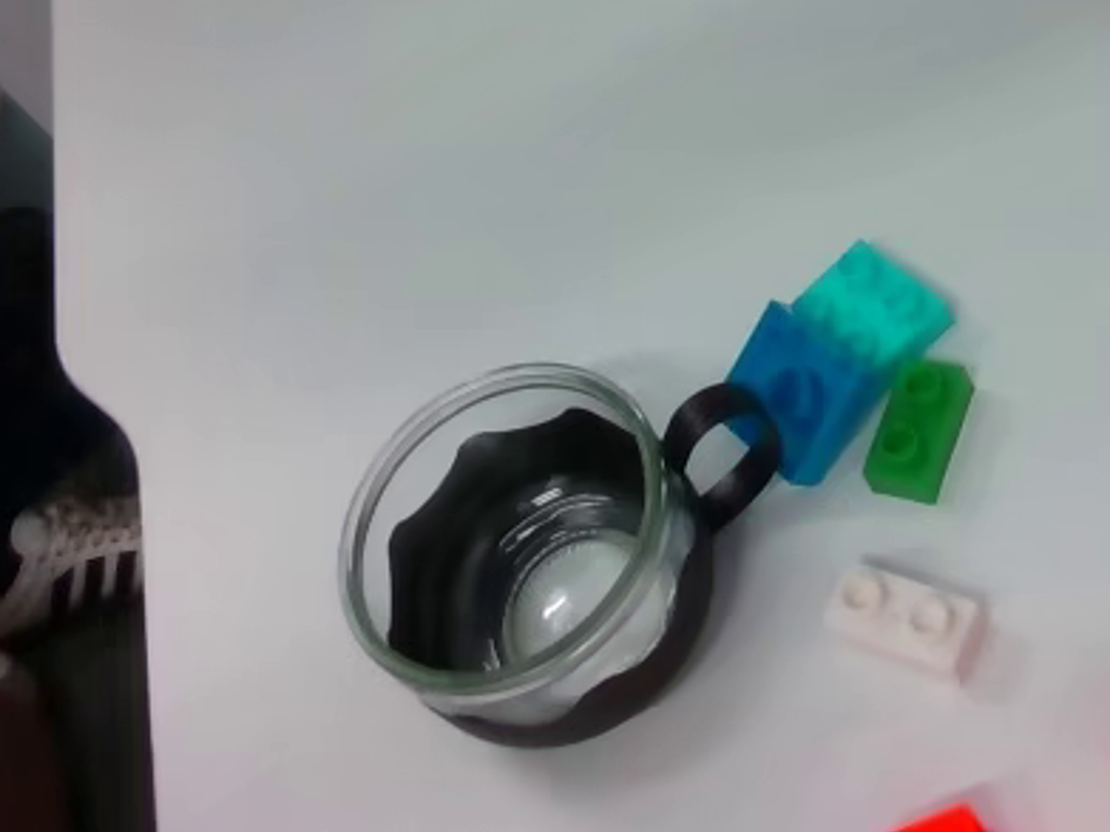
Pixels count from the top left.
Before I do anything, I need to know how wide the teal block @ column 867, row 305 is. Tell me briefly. The physical width of the teal block @ column 867, row 305 comes out to 32 millimetres.
